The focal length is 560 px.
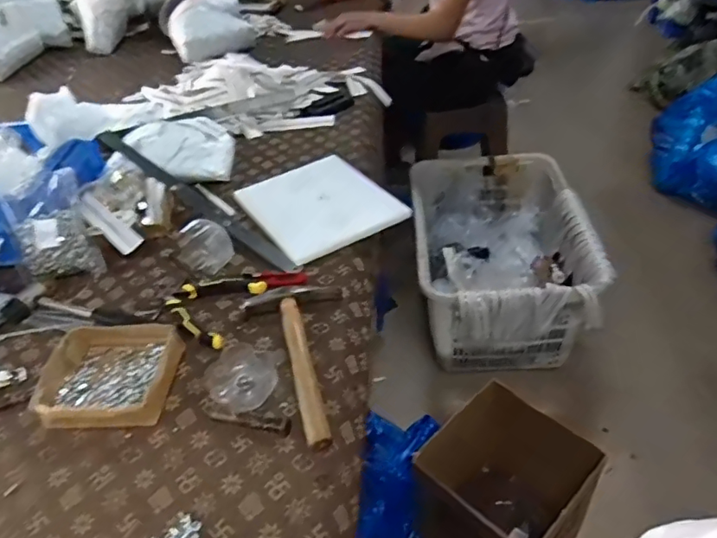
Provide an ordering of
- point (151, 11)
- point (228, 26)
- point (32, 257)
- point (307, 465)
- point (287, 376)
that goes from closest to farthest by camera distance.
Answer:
point (307, 465), point (287, 376), point (32, 257), point (228, 26), point (151, 11)

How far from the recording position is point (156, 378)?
0.632 m

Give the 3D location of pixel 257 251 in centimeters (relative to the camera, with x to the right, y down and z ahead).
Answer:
(-15.0, -2.6, 82.8)

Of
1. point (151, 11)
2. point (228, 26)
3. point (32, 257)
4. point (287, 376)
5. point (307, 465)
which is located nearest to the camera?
point (307, 465)

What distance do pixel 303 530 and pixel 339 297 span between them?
0.303 meters

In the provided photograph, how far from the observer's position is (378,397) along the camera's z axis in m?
1.530

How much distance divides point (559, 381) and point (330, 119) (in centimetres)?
90.6

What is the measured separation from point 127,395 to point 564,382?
1166 millimetres

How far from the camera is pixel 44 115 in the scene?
841mm

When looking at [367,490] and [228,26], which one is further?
[228,26]

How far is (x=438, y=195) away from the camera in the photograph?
1.699 meters

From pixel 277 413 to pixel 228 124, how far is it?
68.4 centimetres

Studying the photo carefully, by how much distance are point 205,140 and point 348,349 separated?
0.556 metres

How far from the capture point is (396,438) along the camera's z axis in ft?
3.832

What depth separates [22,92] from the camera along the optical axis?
56.09 inches

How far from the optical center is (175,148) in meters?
1.006

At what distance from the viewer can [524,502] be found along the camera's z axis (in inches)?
44.14

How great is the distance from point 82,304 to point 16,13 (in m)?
1.174

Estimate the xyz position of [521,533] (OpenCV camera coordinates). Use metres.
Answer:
(0.324, 0.526, 1.109)

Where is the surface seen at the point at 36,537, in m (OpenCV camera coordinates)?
(-0.306, 0.256, 0.531)

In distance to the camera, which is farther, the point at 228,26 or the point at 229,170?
the point at 228,26

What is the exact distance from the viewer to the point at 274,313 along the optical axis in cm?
73.2

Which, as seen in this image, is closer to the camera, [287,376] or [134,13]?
[287,376]
